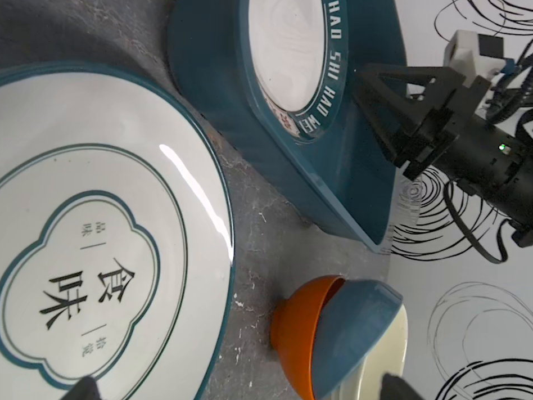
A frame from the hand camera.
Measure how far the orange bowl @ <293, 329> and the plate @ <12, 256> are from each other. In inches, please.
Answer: 9.7 in
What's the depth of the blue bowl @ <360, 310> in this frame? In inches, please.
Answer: 12.1 in
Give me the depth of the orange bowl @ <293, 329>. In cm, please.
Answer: 33.4 cm
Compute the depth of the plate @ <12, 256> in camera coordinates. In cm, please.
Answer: 15.6 cm
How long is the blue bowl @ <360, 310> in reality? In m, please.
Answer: 0.092 m
